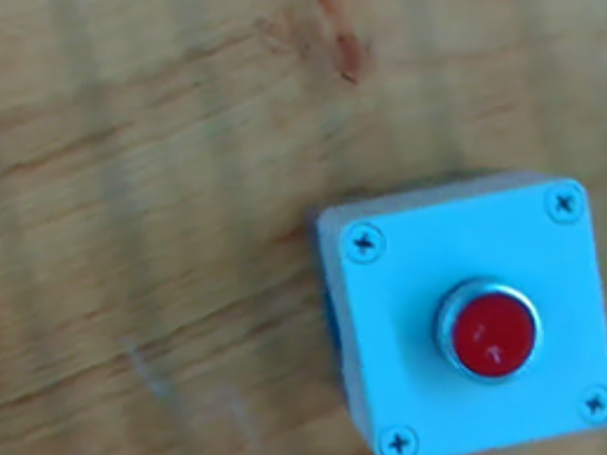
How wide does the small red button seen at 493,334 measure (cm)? 2.4 centimeters.
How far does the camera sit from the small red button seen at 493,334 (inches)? 11.7 inches.
